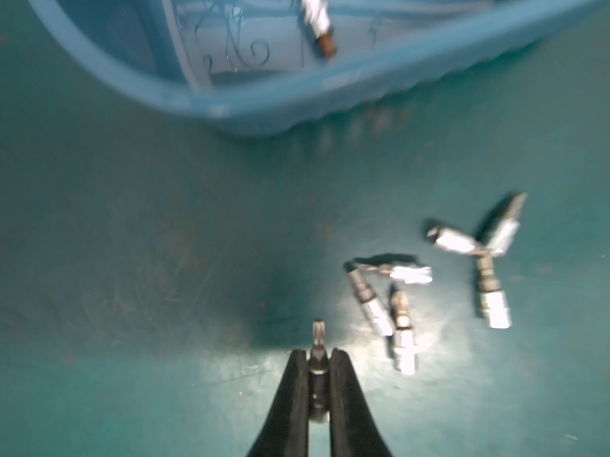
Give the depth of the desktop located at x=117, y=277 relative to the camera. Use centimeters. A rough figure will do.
13 centimeters
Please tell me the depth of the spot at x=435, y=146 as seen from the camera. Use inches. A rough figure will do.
5 inches
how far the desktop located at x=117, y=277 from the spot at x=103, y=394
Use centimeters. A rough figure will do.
6 centimeters
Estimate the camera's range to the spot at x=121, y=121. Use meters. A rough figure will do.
0.13 meters
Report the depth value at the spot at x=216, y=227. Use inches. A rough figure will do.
5 inches
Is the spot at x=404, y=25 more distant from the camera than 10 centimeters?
yes
